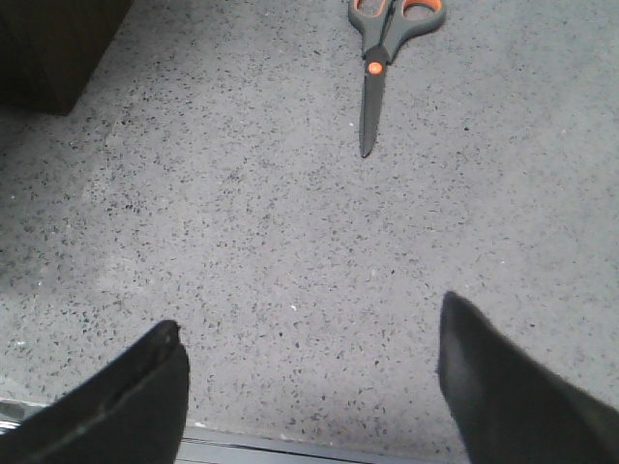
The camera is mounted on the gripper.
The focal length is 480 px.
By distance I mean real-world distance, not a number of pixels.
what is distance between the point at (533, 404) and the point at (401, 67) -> 0.329 m
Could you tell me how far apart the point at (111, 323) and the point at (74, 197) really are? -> 0.082 m
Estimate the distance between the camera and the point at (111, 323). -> 0.243 m
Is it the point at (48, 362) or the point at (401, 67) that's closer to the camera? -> the point at (48, 362)
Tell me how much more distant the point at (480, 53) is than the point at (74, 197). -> 0.107 m
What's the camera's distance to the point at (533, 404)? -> 0.075 m
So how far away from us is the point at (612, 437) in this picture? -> 0.064 m
